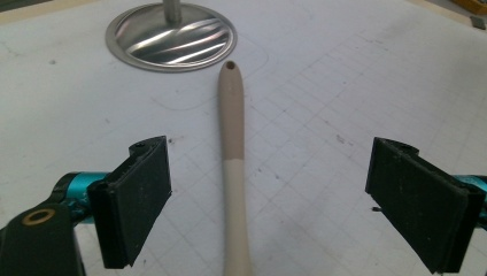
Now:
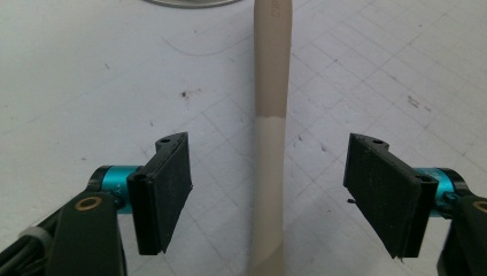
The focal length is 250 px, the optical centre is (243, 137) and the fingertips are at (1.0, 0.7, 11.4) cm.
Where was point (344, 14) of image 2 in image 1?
[289, 75]
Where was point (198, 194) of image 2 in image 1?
[184, 215]
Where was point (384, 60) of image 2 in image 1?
[319, 109]
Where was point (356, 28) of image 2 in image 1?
[299, 85]
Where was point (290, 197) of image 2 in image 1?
[252, 213]
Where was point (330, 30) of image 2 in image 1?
[279, 87]
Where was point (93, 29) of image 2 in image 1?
[94, 91]
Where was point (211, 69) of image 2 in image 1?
[191, 120]
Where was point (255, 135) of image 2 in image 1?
[226, 169]
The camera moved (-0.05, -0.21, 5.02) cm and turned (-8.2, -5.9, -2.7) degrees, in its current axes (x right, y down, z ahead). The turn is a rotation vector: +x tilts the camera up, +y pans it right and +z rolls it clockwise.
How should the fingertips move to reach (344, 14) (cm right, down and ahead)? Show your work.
Same point in image 1: (289, 75)
Lens distortion: small
Without the rotation = (289, 75) rotated by (8.2, 5.9, 2.7) degrees = (323, 36)
Shift in y = 36 - 14 = 22 px
Pixels from centre = 36 - 137 = -101 px
Depth = (focal length * move down - pixels from centre * move ahead) / shift = (250 * (-0.21) - (-101) * 5.02) / 22 = (-52.5 - (-507.02)) / 22 = 454.52 / 22 = 20.7 cm
Right of the camera ~ 8.3 cm
Down from the camera ~ -10.3 cm
From the fingertips = (right, down, depth) - fingertips = (8.3, -10.3, 20.7) - (1.0, 0.7, 11.4) = (7.3, -11.0, 9.3) cm
If I closed now, would that point be between the fingertips? no
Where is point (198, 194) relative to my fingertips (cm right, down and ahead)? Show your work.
Same point in image 1: (184, 215)
Lens distortion: small
Without the rotation = (184, 215) rotated by (8.2, 5.9, 2.7) degrees = (210, 174)
Shift in y = 174 - 194 = -20 px
Pixels from centre = 174 - 137 = 37 px
Depth = (focal length * move down - pixels from centre * move ahead) / shift = (250 * (-0.21) - 37 * 5.02) / (-20) = (-52.5 - 185.74) / (-20) = -238.24 / (-20) = 11.9 cm
Right of the camera = (x - centre x) * depth / focal length = (198 - 243) * 11.9 / 250 = -2.1 cm
Down from the camera = (y - centre y) * depth / focal length = (194 - 137) * 11.9 / 250 = 2.7 cm
From the fingertips = (right, down, depth) - fingertips = (-2.1, 2.7, 11.9) - (1.0, 0.7, 11.4) = (-3.1, 2.0, 0.5) cm
If I closed now, would that point be between the fingertips? no
